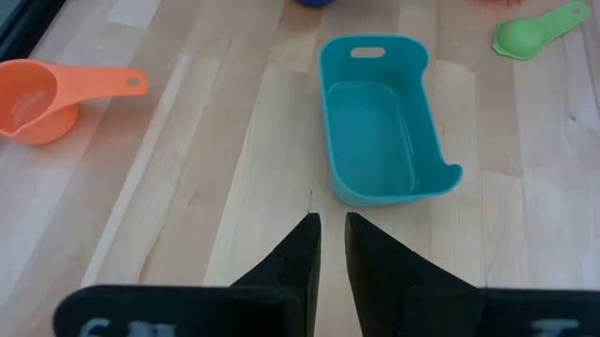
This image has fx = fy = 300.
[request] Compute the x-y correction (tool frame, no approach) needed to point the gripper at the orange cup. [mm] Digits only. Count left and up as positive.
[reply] (255, 33)
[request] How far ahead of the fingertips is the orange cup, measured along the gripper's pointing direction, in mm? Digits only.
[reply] 197
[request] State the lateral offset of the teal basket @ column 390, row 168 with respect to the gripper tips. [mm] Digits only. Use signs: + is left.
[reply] -75
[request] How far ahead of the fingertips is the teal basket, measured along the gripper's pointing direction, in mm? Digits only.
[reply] 183
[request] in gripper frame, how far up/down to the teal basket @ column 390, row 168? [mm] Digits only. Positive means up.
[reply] -43
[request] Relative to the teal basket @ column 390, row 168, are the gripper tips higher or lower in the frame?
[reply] lower
